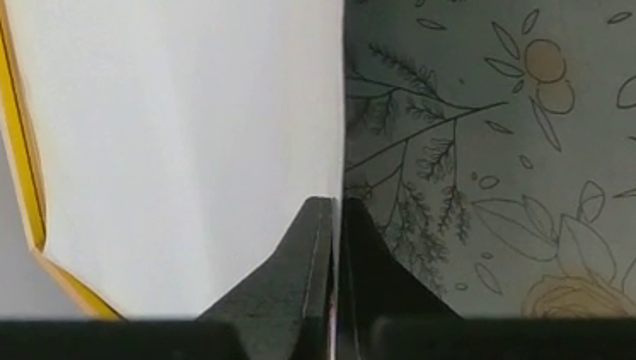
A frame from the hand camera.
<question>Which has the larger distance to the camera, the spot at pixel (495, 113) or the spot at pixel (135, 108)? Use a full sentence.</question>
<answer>Measured from the camera, the farther of the spot at pixel (495, 113) and the spot at pixel (135, 108) is the spot at pixel (135, 108).</answer>
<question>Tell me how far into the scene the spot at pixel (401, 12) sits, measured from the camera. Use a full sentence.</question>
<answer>The range from the camera to the spot at pixel (401, 12) is 18.7 cm.</answer>
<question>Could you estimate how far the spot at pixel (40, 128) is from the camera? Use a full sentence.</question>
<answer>From the lens, the spot at pixel (40, 128) is about 41.3 cm away.</answer>
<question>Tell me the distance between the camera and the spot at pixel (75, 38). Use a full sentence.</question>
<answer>The picture puts the spot at pixel (75, 38) at a depth of 33.4 cm.</answer>
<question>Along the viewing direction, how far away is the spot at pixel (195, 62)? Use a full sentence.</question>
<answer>Seen from the camera, the spot at pixel (195, 62) lies at a depth of 26.3 cm.</answer>
